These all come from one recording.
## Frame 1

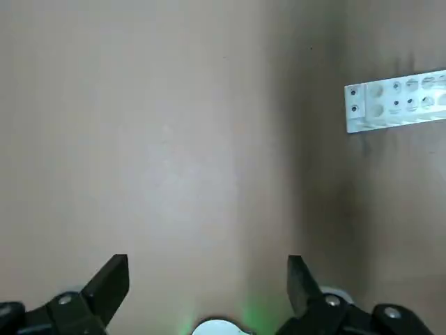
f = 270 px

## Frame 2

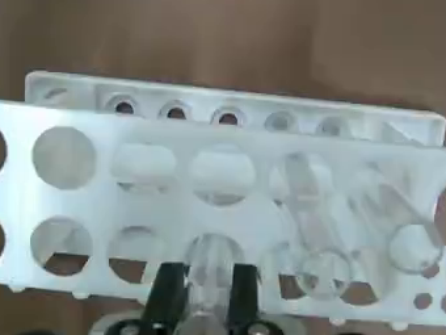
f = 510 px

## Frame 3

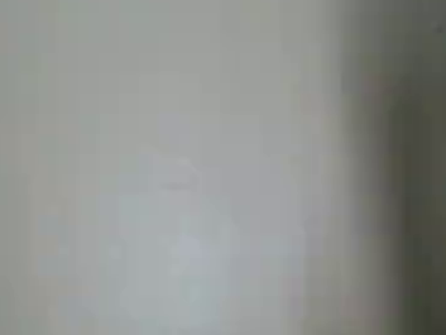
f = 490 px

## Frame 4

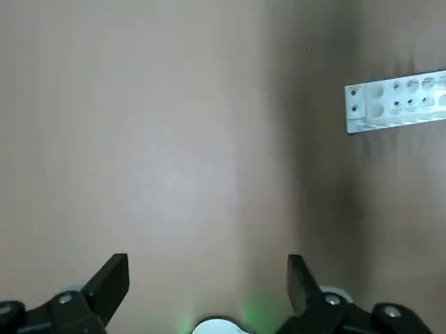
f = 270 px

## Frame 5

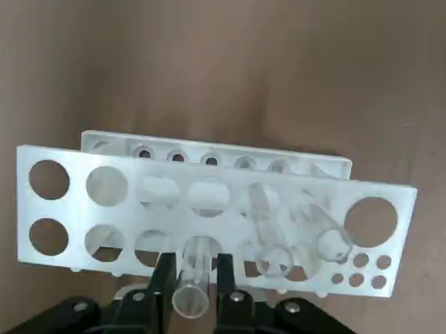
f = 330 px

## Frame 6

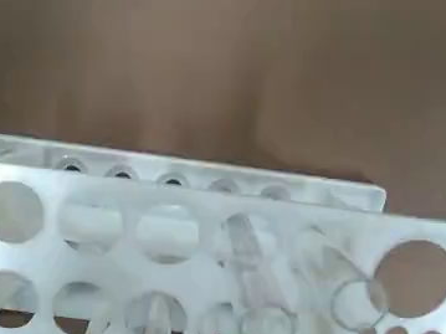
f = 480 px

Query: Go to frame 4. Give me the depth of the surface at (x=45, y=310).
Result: 9.4 cm
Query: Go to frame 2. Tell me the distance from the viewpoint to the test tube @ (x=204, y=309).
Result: 13.5 cm
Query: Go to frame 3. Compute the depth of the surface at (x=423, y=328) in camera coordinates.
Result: 61.9 cm
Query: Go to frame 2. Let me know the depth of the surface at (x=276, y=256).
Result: 18.2 cm
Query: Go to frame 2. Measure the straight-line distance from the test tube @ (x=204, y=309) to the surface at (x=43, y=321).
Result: 20.8 cm
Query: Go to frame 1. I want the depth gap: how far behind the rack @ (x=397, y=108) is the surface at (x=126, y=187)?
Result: 11.0 cm
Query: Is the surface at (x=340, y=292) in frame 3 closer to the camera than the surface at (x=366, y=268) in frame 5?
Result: No
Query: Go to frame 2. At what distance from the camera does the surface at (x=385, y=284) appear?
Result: 18.9 cm
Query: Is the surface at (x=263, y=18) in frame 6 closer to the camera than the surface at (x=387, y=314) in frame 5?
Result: Yes
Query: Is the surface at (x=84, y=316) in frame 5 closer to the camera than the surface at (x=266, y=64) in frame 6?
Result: Yes
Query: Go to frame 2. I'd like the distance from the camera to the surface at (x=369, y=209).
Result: 17.8 cm
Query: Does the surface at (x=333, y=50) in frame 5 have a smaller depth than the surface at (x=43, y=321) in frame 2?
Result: Yes
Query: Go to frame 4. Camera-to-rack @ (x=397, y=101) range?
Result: 52.1 cm
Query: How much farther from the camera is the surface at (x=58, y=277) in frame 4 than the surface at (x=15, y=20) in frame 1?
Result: 13.5 cm
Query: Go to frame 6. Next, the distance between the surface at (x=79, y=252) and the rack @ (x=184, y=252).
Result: 3.8 cm
